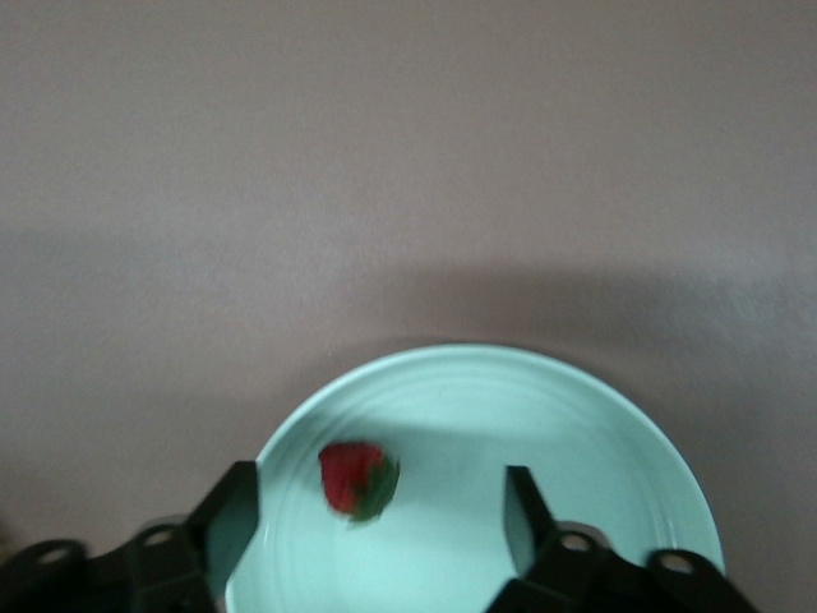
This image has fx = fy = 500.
The real-world distance between the plate located at (x=575, y=422) and the red strawberry located at (x=358, y=480) is approximately 0.093 metres.
The red strawberry located at (x=358, y=480) has a width of 0.031 metres.
The range from the camera to the red strawberry located at (x=358, y=480) is 0.199 metres.
